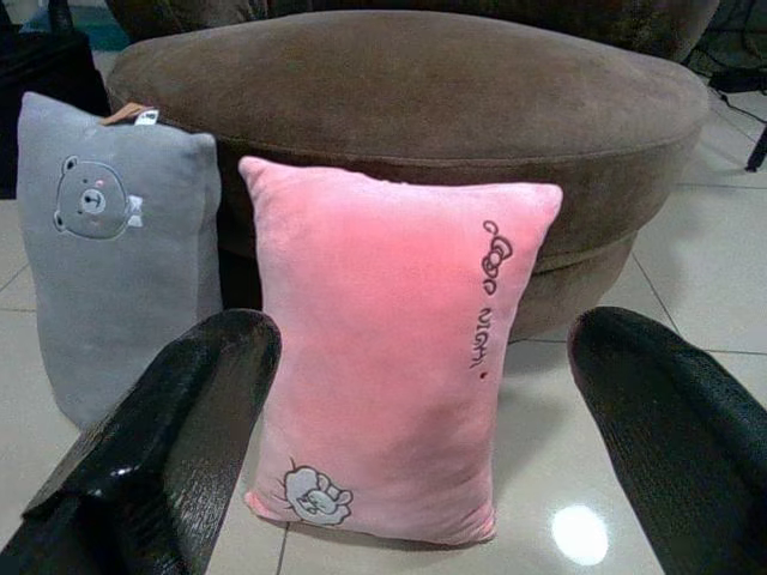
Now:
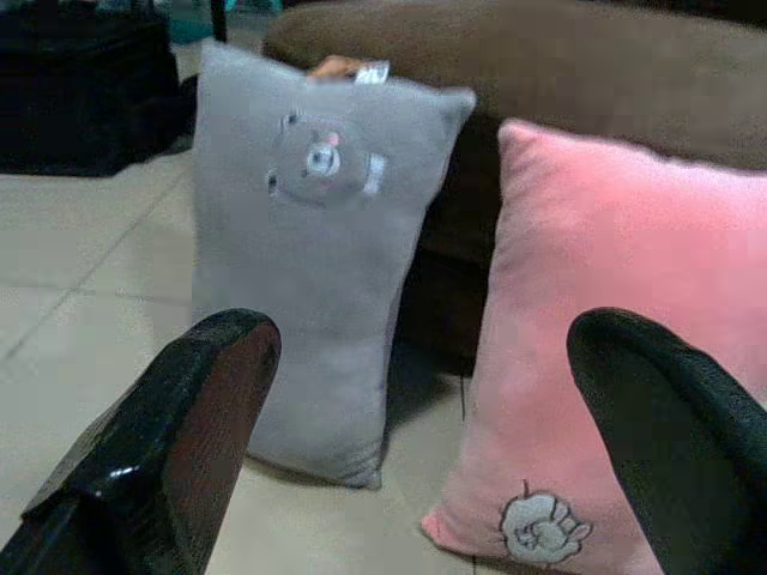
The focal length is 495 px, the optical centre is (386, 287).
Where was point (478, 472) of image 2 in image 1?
[262, 451]
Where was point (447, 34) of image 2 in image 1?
[220, 74]
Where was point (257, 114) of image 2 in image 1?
[45, 162]
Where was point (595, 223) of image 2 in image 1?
[300, 241]
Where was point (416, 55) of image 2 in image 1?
[191, 96]
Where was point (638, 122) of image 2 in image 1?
[372, 144]
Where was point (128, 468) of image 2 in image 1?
on the gripper
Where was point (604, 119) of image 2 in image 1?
[343, 143]
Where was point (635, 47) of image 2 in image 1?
[384, 72]
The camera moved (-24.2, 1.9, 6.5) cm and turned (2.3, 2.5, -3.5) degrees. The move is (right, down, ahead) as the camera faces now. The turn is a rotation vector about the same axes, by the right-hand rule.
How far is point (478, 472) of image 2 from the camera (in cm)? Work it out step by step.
Match in image 1: (262, 451)
Lens distortion: small
With the camera's turn undone = (262, 451) rotated by (-2.3, -2.5, 3.5) degrees = (226, 467)
Parallax in x = 226 - 478 = -252 px
Pixels from centre = 226 - 386 = -160 px
Depth = (focal length * move right - pixels from centre * move ahead) / parallax = (495 * (-24.2) - (-160) * 6.5) / (-252) = (-11979 - (-1040)) / (-252) = -10939 / (-252) = 43.4 cm
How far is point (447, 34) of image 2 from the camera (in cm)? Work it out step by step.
Match in image 1: (220, 74)
Lens distortion: small
With the camera's turn undone = (220, 74) rotated by (-2.3, -2.5, 3.5) degrees = (211, 84)
Parallax in x = 211 - 447 = -236 px
Pixels from centre = 211 - 386 = -175 px
Depth = (focal length * move right - pixels from centre * move ahead) / parallax = (495 * (-24.2) - (-175) * 6.5) / (-236) = (-11979 - (-1137.5)) / (-236) = -10841.5 / (-236) = 45.9 cm
